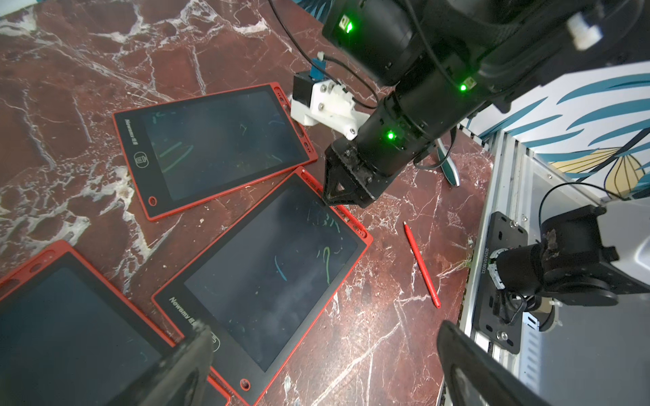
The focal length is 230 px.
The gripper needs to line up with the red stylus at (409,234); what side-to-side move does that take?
right by 12.8 cm
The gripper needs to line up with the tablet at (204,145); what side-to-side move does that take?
left by 15.8 cm
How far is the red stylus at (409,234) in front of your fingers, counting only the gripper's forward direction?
22.1 cm
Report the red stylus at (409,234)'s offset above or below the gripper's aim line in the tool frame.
down by 10.7 cm
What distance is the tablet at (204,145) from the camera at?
30.0 cm
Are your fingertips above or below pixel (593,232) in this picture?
below
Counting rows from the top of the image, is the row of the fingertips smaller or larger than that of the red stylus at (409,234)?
larger
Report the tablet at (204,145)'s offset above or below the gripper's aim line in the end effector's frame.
up by 1.4 cm
